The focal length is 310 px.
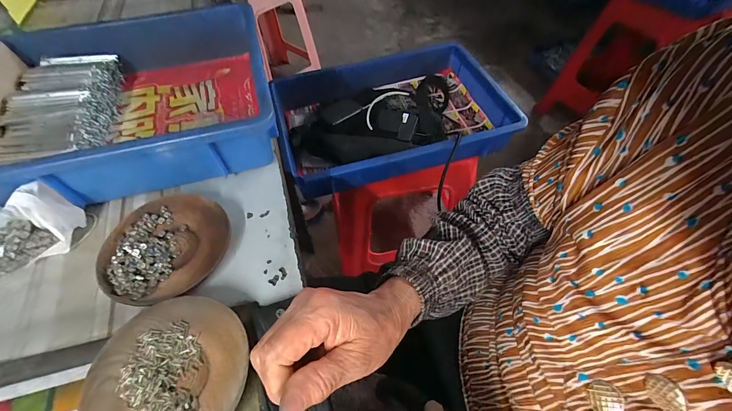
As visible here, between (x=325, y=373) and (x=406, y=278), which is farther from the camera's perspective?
(x=406, y=278)

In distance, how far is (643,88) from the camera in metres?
0.20

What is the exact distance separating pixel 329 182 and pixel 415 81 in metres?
0.36

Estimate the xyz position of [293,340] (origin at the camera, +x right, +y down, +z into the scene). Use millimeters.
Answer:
(-42, 79, 183)

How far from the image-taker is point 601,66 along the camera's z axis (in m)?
1.13

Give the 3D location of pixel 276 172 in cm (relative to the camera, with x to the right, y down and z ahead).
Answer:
(-10.5, -4.0, 36.9)

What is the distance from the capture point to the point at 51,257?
1.000ft

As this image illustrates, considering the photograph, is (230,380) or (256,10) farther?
(256,10)

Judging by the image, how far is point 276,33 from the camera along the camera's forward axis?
1.61m

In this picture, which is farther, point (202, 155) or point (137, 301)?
point (202, 155)

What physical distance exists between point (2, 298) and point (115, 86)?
1.015ft

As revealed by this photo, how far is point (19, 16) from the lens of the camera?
0.66 metres

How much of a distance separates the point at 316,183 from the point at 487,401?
0.36 m

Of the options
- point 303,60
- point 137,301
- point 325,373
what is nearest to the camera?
point 325,373

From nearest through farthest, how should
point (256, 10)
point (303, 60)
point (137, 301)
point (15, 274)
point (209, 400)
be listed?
point (209, 400) < point (137, 301) < point (15, 274) < point (256, 10) < point (303, 60)

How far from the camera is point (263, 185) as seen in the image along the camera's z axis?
361 mm

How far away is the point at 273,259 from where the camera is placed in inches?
12.00

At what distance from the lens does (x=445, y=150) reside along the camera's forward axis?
20.53 inches

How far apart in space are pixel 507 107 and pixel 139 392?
0.66 m

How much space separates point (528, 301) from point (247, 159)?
0.32 meters

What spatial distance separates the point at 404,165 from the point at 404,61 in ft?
0.93

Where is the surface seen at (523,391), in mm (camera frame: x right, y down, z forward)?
(131, 156, 262)

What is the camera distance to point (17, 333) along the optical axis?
271mm
